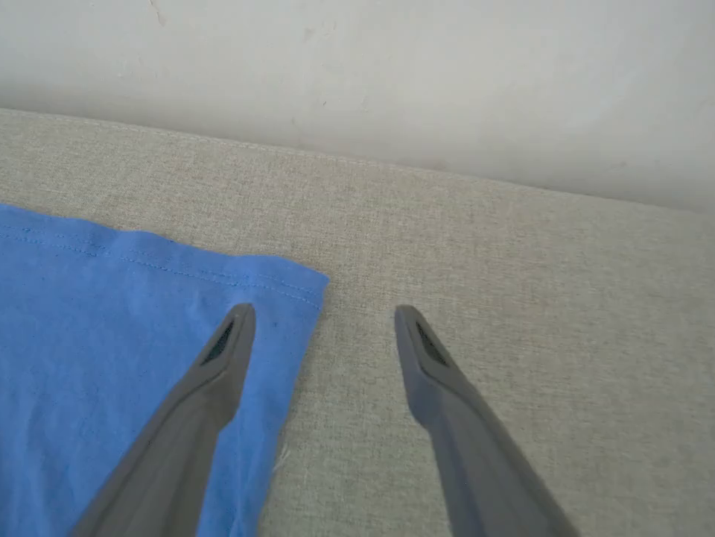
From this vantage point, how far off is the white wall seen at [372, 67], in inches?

Approx. 10.7 in.

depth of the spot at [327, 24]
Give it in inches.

Approx. 9.5 in.

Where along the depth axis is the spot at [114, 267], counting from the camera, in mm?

Approx. 175 mm.

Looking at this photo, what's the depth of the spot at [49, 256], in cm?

Approx. 17.2 cm.

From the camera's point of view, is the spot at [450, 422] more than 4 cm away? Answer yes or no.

Yes.

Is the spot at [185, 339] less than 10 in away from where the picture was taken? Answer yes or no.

Yes.

